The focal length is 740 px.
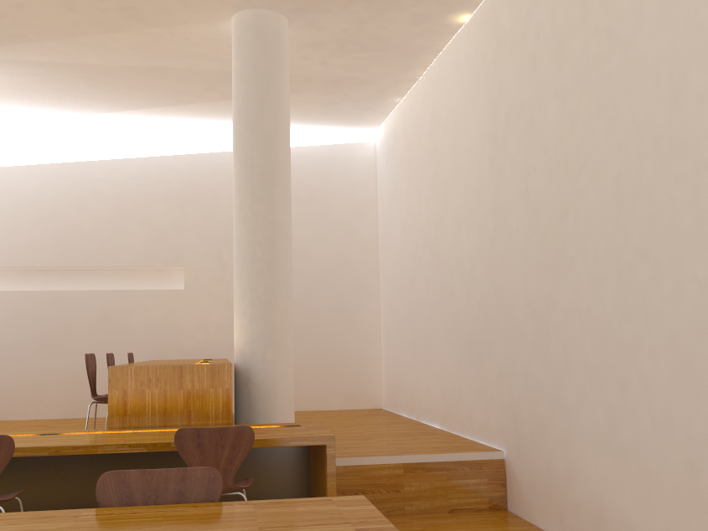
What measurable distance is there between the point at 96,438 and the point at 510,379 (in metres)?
2.55

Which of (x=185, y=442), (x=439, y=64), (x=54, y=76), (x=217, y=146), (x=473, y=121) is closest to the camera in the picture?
(x=185, y=442)

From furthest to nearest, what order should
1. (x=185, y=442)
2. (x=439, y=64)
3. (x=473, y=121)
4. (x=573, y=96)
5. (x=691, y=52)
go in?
(x=439, y=64) > (x=473, y=121) > (x=573, y=96) > (x=185, y=442) > (x=691, y=52)

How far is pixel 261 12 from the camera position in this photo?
540cm

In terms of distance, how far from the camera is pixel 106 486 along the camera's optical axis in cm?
229

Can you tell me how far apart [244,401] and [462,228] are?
2.11 metres

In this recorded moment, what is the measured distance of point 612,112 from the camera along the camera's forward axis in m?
3.58

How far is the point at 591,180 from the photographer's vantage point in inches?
149

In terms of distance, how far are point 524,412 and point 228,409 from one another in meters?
1.83

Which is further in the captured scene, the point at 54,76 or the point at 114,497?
the point at 54,76

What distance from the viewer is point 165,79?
687 centimetres

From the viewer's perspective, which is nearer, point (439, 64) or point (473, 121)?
point (473, 121)

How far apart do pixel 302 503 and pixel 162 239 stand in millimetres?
6440

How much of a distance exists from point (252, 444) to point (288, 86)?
114 inches

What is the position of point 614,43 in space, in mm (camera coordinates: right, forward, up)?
(1230, 3569, 1047)

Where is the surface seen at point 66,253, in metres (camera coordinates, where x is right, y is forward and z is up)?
(-3.15, 8.05, 0.13)

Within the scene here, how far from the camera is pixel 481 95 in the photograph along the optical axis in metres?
5.33

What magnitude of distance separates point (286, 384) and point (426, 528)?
1399 millimetres

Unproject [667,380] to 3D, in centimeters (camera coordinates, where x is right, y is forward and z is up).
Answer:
(131, 316, -48)

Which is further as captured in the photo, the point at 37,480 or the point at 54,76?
the point at 54,76

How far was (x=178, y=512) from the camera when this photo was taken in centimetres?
211

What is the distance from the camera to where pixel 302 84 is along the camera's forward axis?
7.03 metres

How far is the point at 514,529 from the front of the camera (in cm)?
433
